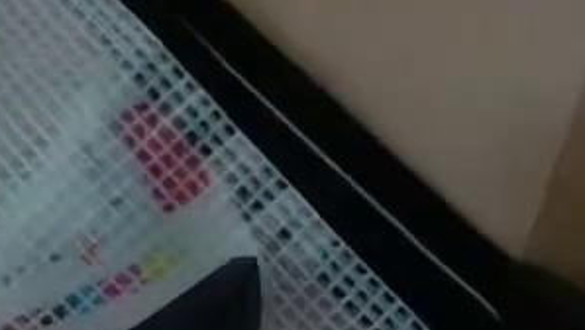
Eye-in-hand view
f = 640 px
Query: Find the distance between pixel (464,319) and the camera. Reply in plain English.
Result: The range from the camera to pixel (464,319) is 10.1 cm.
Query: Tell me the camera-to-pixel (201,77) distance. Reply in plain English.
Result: Pixel (201,77) appears at a camera distance of 11.9 cm.
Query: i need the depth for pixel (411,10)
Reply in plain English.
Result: The z-distance from the camera to pixel (411,10) is 10.2 cm.
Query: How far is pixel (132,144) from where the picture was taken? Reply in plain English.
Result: Pixel (132,144) lies at roughly 12.8 cm from the camera.
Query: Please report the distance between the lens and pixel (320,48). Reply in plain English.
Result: Relative to the camera, pixel (320,48) sits at a depth of 10.9 cm.
